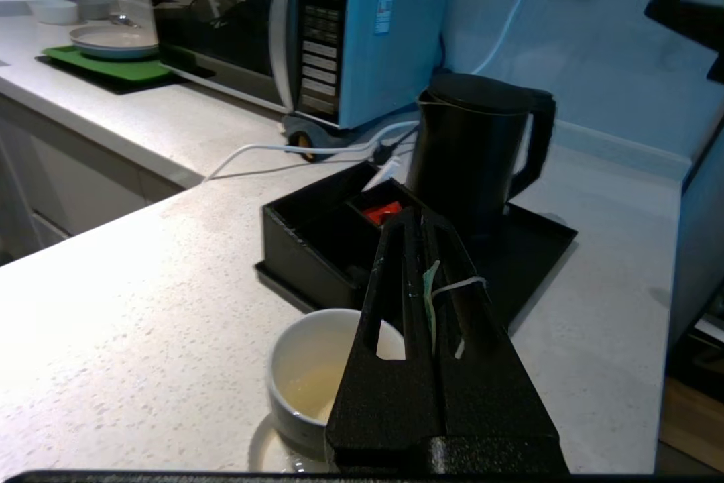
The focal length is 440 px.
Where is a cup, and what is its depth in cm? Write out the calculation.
Position in the image: (312, 346)
Edge pixels: (287, 445), (321, 309)
Size in pixels = sqrt((321 - 287)^2 + (445 - 309)^2) = 140 px
Actual size ≈ 8.9 cm
Depth = focal length * actual size / size in pixels = 440 * 8.9 / 140 = 28.0 cm
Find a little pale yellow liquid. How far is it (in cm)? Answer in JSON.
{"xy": [309, 391], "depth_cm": 31.7}
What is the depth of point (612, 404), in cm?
39.2
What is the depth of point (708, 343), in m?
1.46
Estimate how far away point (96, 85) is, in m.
0.88
